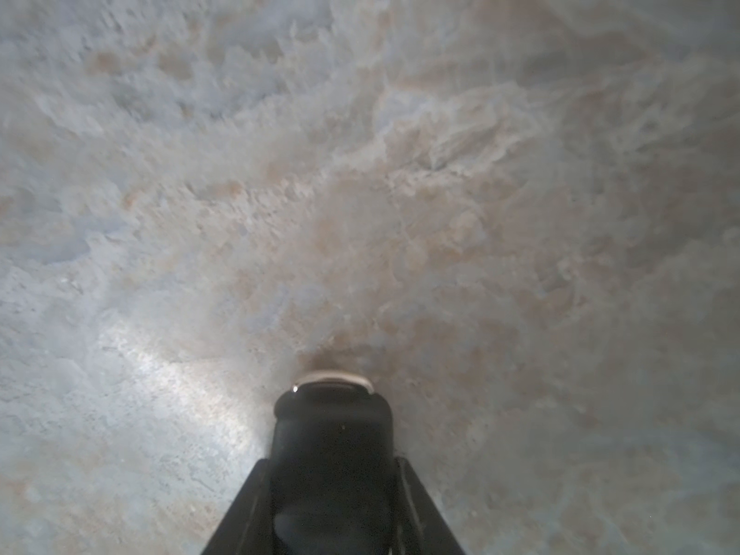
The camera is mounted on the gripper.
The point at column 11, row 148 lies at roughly 75 millimeters from the camera.
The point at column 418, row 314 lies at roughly 94 millimeters from the camera.
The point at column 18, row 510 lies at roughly 88 millimeters from the camera.
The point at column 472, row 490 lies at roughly 103 millimeters from the camera.
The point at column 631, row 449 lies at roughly 106 millimeters from the camera.
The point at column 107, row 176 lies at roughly 79 millimeters from the camera.
